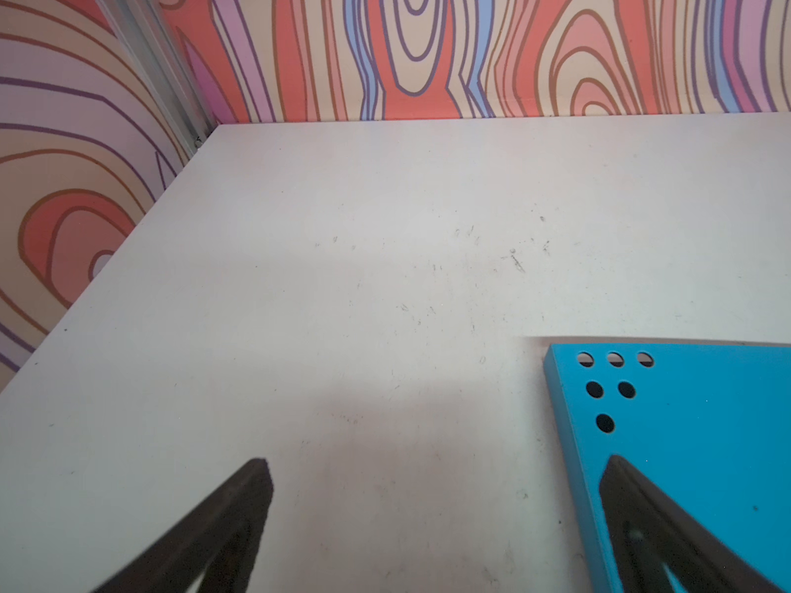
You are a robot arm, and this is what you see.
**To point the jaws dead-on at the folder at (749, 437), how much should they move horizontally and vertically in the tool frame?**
142 mm right and 31 mm down

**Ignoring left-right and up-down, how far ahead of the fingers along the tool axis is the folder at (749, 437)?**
40 mm

